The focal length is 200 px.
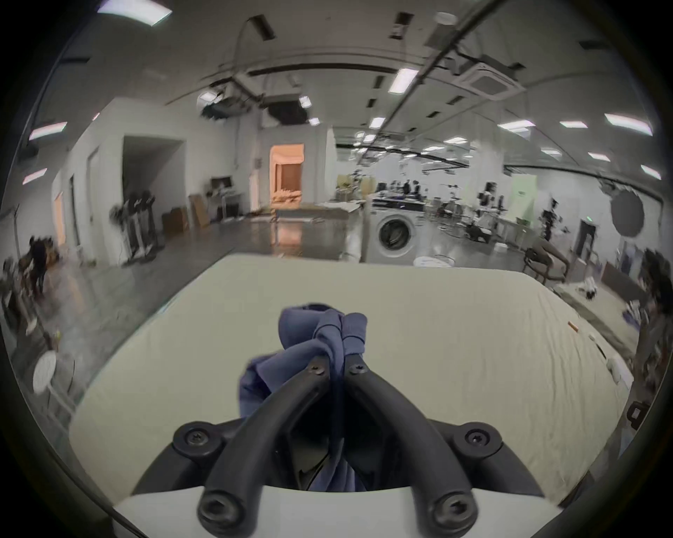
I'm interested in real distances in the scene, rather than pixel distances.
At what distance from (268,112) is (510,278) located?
21.364 ft

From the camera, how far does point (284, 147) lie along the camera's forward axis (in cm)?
592.7

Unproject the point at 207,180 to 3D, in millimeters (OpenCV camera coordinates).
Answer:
(-3693, -2535, 4523)

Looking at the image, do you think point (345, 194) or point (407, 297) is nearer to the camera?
point (407, 297)

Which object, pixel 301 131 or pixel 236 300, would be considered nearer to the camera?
pixel 236 300

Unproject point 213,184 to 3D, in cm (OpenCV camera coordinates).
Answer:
(-338.3, -234.6, 446.0)

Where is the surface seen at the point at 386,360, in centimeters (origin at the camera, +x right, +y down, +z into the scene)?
(12.3, 22.7, 45.1)

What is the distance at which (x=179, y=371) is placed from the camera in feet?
1.116

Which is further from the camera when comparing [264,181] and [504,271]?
[264,181]

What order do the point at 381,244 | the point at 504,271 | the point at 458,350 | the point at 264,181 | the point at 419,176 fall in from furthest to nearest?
the point at 419,176, the point at 264,181, the point at 381,244, the point at 504,271, the point at 458,350

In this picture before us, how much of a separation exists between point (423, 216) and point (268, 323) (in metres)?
1.971

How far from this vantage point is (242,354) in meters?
0.436

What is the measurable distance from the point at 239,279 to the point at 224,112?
6.299 meters

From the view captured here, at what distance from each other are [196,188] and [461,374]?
6033 mm

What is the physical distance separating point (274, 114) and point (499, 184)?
7911mm

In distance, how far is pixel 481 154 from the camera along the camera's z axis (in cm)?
493.4

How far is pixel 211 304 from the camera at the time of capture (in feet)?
1.990

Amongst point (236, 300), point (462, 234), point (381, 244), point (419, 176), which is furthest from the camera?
point (419, 176)

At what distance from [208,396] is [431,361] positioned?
53.5cm

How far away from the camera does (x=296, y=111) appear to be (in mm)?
4509

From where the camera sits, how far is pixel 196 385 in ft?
1.057

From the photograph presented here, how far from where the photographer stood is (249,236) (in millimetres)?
3605

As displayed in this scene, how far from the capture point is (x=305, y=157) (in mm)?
5989
